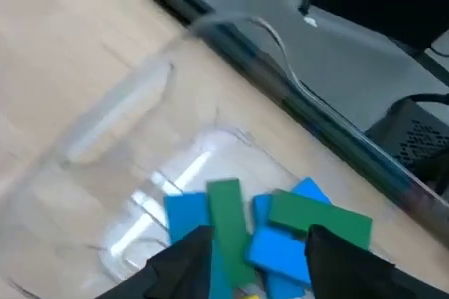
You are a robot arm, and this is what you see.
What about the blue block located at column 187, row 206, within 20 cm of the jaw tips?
Yes.

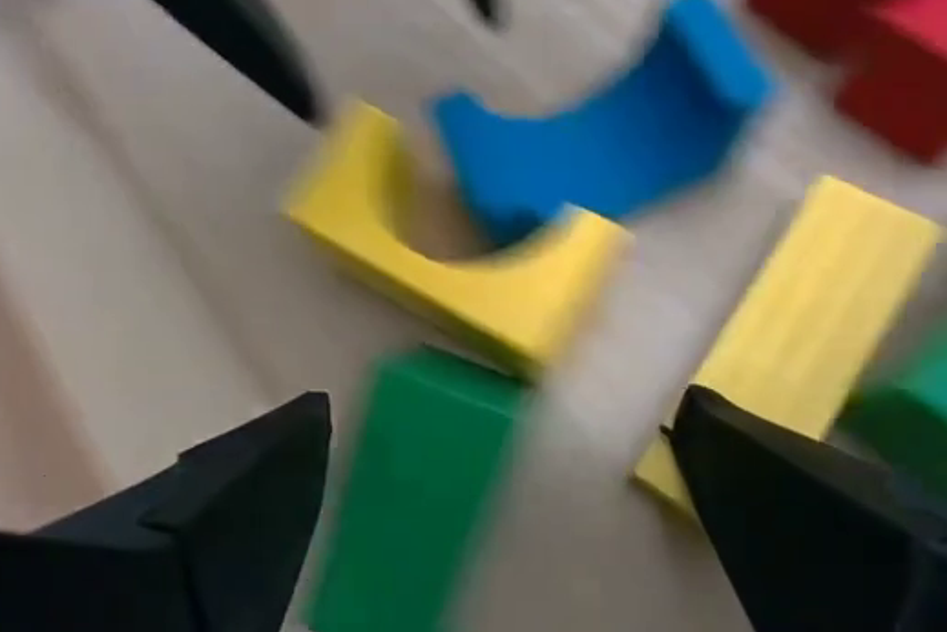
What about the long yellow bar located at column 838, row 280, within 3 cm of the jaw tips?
No.

